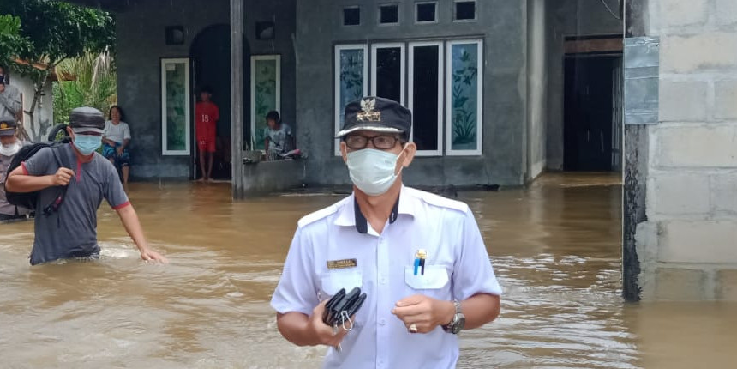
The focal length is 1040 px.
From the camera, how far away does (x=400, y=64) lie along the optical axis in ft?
53.7

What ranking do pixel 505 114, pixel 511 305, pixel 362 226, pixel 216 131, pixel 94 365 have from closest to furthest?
1. pixel 362 226
2. pixel 94 365
3. pixel 511 305
4. pixel 505 114
5. pixel 216 131

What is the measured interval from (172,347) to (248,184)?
8904 millimetres

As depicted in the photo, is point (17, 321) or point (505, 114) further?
point (505, 114)

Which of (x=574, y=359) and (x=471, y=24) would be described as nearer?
(x=574, y=359)

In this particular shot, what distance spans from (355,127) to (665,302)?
3615 mm

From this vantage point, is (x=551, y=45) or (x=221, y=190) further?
(x=551, y=45)

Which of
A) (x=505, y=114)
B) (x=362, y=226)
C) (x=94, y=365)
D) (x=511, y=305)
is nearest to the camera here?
(x=362, y=226)

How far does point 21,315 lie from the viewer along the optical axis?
21.6 feet

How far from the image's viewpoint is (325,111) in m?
16.9

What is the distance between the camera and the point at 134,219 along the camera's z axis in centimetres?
757

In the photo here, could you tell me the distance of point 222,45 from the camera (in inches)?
759

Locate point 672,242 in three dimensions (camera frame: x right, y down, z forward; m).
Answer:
(1.93, 0.37, 6.80)

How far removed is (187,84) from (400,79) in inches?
173

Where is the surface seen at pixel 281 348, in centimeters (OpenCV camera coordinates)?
(-50, 94, 593)

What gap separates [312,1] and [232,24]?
306cm

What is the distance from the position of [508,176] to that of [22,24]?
11.5 metres

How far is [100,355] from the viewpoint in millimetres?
5708

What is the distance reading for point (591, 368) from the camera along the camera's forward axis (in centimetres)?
536

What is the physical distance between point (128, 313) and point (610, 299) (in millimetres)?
3243

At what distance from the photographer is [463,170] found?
1635 centimetres

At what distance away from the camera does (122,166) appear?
706 inches

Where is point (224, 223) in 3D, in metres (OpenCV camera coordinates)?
(-1.63, 0.44, 11.69)
